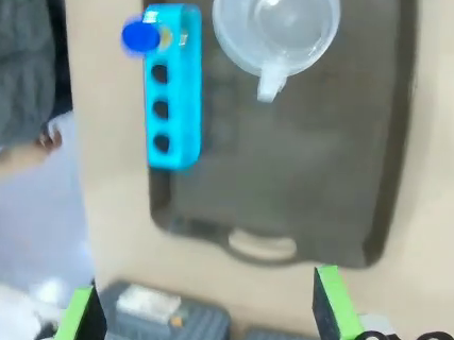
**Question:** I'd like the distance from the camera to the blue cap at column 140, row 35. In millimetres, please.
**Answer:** 316 millimetres.

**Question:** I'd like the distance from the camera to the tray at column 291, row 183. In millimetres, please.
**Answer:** 426 millimetres.

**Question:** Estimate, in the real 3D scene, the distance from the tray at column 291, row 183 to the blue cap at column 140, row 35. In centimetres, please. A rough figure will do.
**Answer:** 24 centimetres.

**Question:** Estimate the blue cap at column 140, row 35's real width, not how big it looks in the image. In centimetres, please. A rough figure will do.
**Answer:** 3 centimetres.

